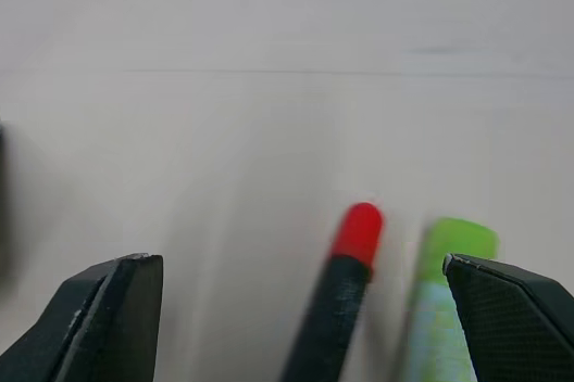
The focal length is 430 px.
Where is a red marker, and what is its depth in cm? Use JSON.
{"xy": [321, 343], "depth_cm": 13.1}
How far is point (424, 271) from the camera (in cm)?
15.2
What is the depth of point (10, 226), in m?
0.181
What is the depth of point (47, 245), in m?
0.173
